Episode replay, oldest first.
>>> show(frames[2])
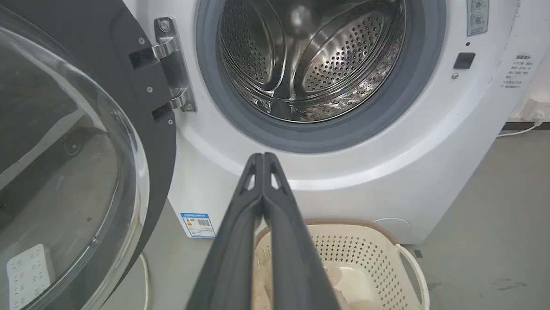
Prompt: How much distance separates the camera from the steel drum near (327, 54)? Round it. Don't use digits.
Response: forty centimetres

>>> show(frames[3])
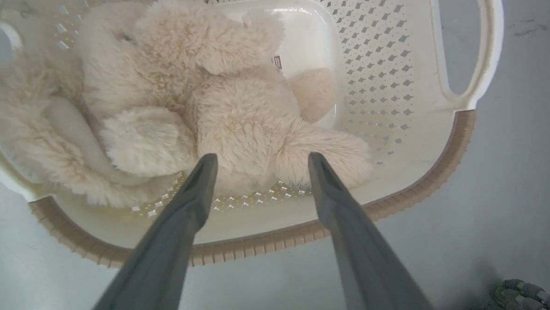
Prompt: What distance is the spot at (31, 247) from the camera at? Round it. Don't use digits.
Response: twenty-eight centimetres

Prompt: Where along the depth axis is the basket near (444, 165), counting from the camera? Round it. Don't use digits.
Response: sixteen centimetres

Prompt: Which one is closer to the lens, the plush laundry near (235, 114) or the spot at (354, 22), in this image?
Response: the plush laundry near (235, 114)

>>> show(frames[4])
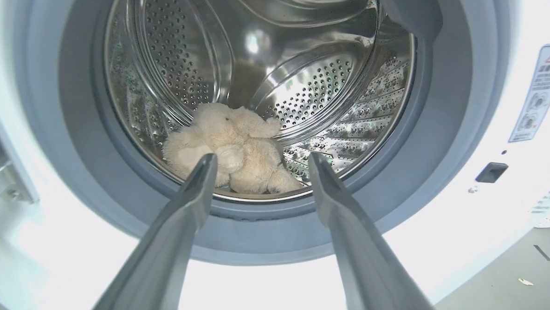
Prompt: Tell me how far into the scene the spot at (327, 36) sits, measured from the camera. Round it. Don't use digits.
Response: forty-eight centimetres

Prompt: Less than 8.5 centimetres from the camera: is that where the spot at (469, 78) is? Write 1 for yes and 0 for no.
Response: 0

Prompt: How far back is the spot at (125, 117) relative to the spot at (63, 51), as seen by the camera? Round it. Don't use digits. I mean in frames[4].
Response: eleven centimetres

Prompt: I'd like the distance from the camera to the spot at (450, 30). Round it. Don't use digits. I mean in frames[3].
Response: thirty centimetres

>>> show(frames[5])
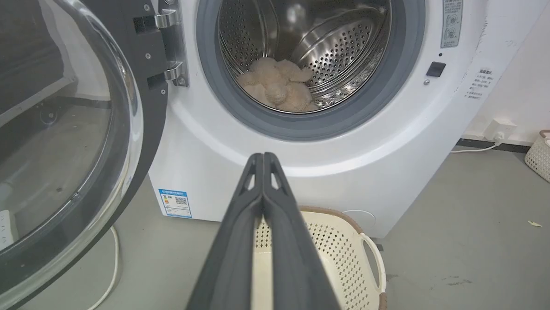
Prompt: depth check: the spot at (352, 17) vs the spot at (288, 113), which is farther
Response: the spot at (352, 17)

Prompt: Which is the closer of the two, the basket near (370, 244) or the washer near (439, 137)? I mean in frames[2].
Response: the washer

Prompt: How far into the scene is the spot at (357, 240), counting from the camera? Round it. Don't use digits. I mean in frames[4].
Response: six centimetres

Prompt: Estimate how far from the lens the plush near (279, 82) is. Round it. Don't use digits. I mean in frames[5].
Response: fifty-seven centimetres

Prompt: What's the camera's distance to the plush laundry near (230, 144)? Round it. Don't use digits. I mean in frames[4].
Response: thirty-nine centimetres

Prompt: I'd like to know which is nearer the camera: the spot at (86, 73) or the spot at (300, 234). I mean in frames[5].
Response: the spot at (300, 234)

